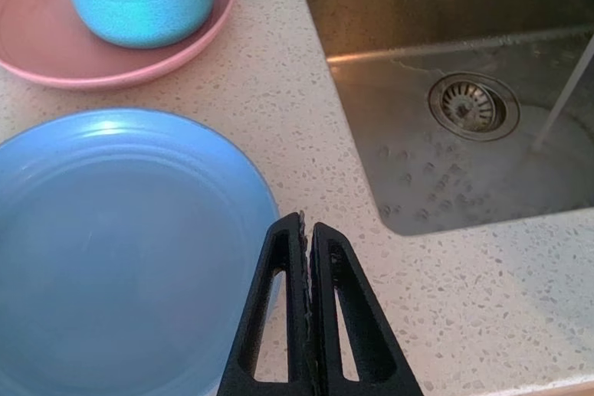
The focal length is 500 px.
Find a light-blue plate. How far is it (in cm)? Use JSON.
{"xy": [86, 253], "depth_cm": 30.0}
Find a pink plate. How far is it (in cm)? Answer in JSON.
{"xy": [32, 34], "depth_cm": 38.7}
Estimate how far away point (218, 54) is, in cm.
38.8
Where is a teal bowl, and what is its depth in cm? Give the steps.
Position in the image: (145, 9)
Opposite edges: (77, 10), (210, 10)
Size in pixels = 210 − 77 = 133 px
Real size ≈ 9.5 cm
Depth = focal length × real size / size in pixels = 500 × 9.5 / 133 = 35.7 cm
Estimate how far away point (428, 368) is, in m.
0.270
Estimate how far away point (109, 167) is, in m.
0.323
